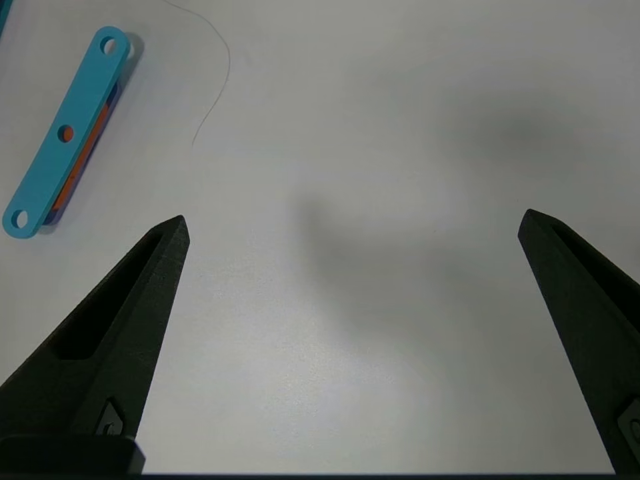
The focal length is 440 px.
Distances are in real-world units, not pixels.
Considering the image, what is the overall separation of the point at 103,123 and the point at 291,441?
188 mm

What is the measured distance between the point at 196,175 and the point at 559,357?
19.1 centimetres

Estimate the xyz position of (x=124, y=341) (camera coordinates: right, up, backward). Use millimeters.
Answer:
(-37, -19, -82)

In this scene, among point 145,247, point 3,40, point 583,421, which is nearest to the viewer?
point 145,247

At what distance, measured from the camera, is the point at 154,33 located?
0.231 metres

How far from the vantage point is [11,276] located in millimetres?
234

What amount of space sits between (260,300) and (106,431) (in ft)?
0.450

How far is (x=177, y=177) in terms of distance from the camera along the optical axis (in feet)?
0.732

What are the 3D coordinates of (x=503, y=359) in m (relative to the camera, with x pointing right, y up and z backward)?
(0.082, -0.053, -0.192)

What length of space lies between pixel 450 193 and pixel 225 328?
0.126 m

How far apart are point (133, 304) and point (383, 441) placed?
15.1cm

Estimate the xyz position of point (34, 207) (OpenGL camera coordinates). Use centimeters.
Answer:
(-14.5, 1.7, -22.0)

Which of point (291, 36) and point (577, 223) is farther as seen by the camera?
point (291, 36)

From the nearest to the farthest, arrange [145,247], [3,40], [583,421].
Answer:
[145,247], [583,421], [3,40]

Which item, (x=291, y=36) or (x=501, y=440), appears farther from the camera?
(x=291, y=36)

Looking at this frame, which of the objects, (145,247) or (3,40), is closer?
(145,247)

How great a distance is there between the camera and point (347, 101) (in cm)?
21.2

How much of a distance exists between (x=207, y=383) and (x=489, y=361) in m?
0.134

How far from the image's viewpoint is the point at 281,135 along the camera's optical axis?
0.216m

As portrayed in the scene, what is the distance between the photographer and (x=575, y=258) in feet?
0.320

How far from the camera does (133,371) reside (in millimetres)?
86

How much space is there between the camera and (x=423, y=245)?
202 millimetres

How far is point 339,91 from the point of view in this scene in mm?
214
